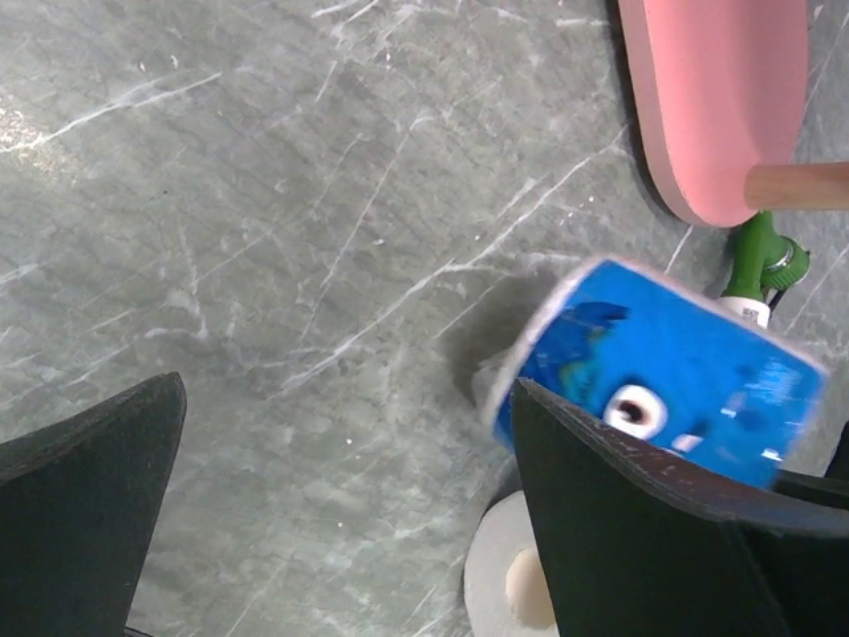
gripper tip distance to the white roll at (x=508, y=604)	23.0 cm.
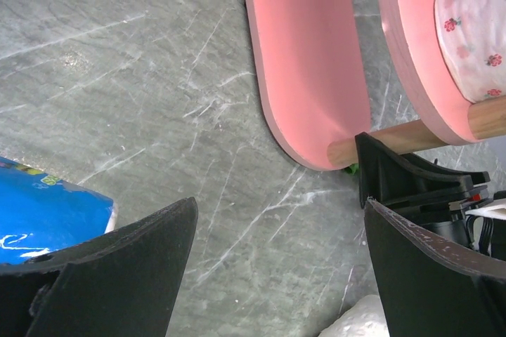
gripper tip distance to the blue-wrapped roll at (x=53, y=214)	11.4 cm.
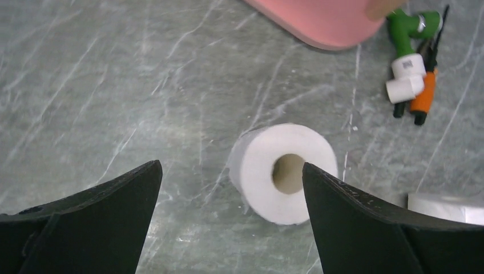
gripper tip distance to the white roll at (x=271, y=152)	10.3 cm.
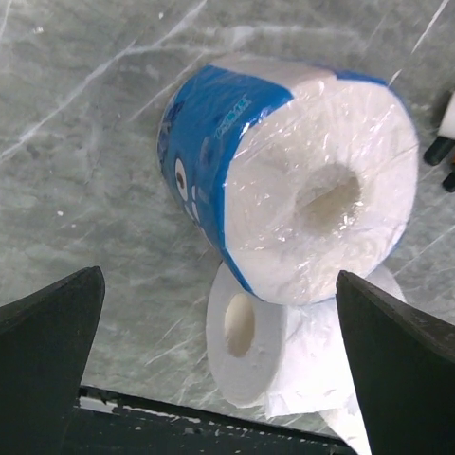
gripper tip distance to the blue cartoon-eyed paper towel roll at (x=287, y=137)	6.1 cm.
